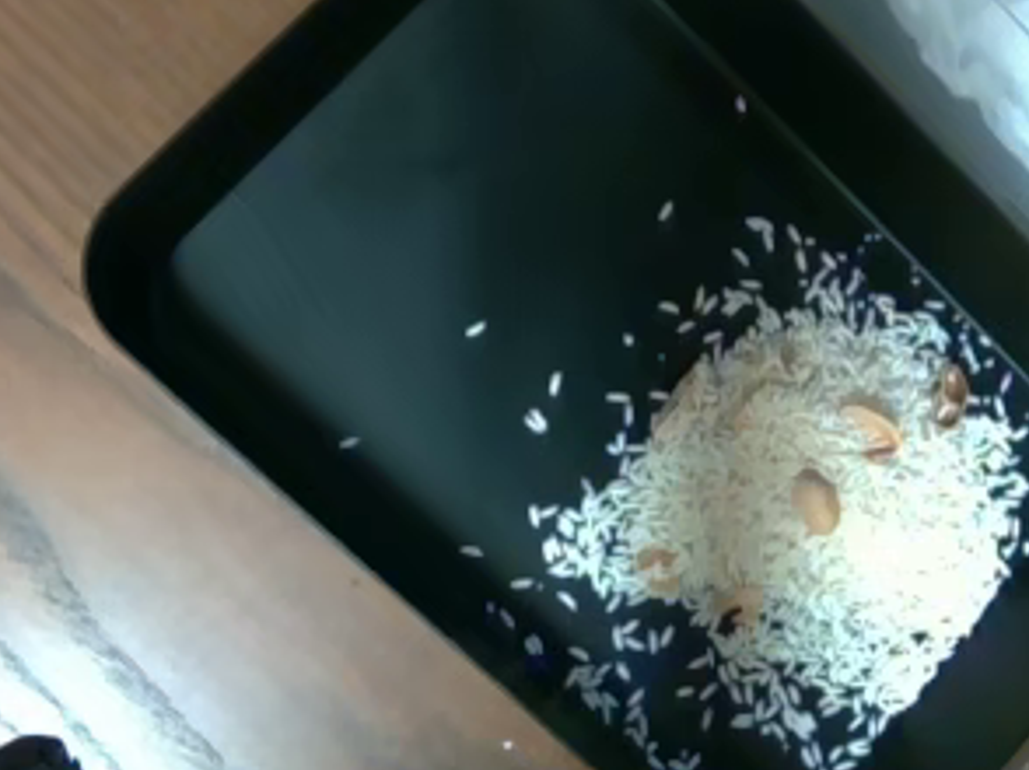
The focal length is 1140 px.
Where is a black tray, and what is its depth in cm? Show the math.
Location: (554, 71)
Edge pixels: (305, 14), (1027, 737)
Size in pixels = √((1027 − 305)² + (737 − 14)²) = 1022 px
Physical size ≈ 28.3 cm
Depth = focal length × physical size / size in pixels = 1140 × 28.3 / 1022 = 31.6 cm
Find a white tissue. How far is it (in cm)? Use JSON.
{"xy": [1023, 43], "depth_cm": 30.6}
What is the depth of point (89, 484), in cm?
30.2
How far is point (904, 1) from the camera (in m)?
0.316
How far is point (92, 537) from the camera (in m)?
0.302
